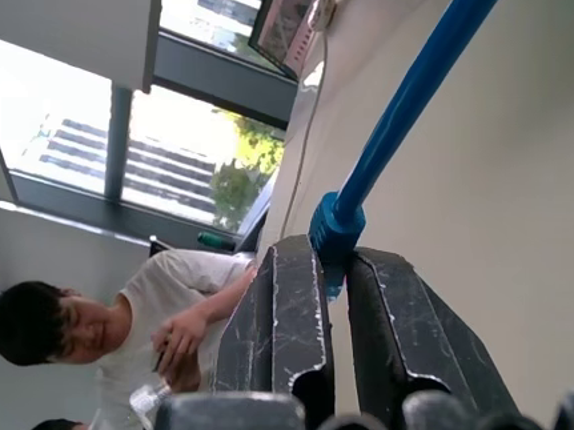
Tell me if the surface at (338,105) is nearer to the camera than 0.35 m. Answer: No.
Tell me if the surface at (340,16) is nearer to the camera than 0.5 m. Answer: No.
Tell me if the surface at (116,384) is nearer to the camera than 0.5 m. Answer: No.
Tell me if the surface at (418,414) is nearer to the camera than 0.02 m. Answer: No.
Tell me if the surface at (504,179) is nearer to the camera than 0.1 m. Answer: No.
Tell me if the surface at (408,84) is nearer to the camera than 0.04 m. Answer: No.
